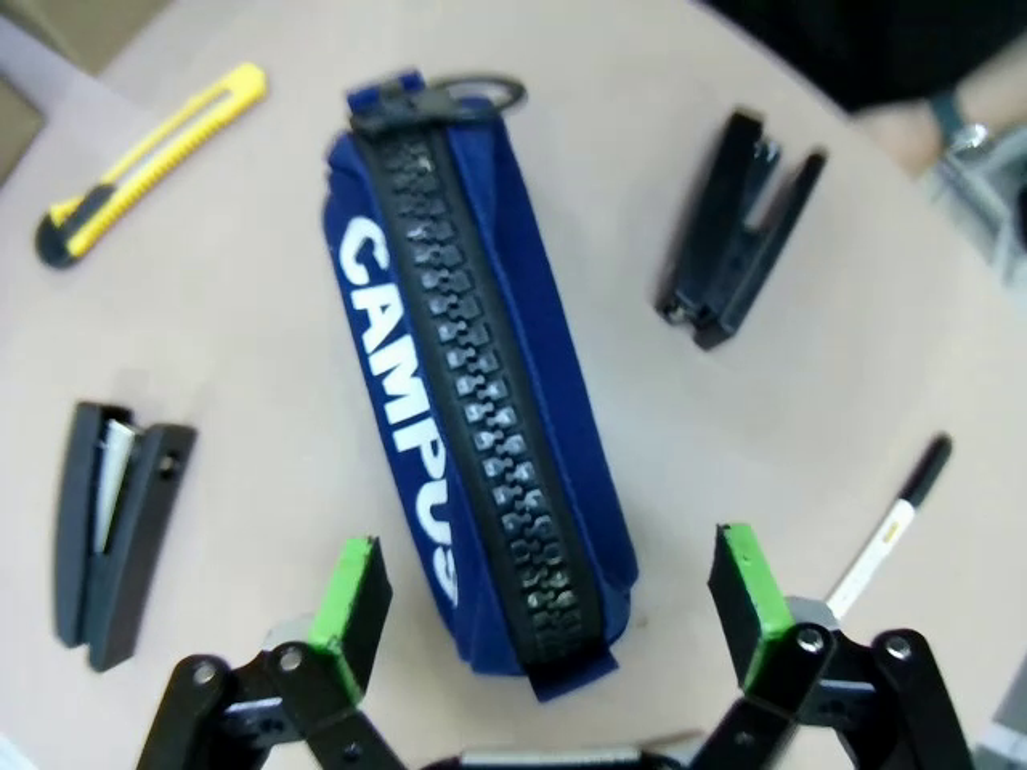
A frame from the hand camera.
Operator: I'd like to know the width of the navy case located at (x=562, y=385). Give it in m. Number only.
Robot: 0.083
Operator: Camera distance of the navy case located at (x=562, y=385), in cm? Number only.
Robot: 22.0
